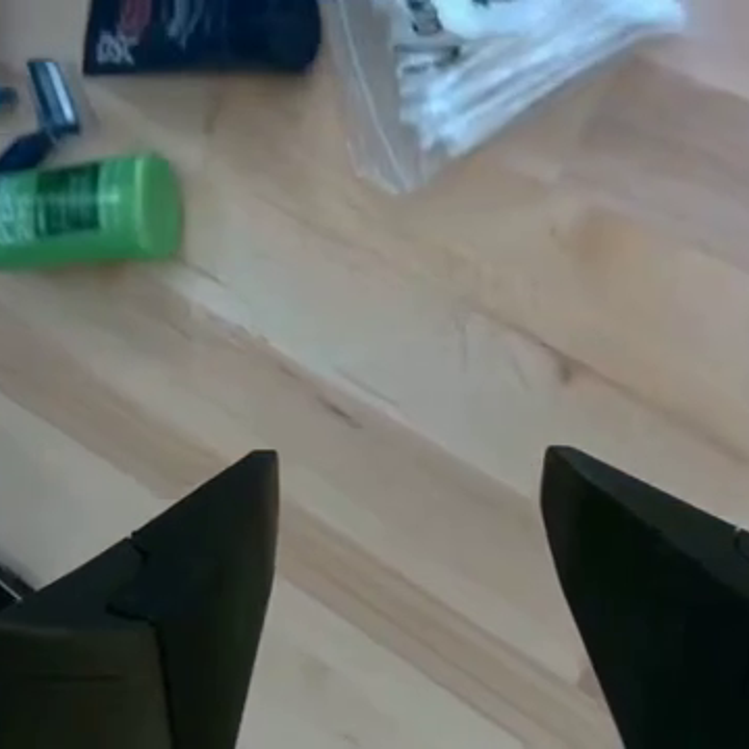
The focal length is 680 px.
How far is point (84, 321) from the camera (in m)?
0.270
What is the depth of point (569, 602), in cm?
9.6
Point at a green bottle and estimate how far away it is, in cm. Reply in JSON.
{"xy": [94, 211], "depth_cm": 23.4}
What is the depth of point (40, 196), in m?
0.243
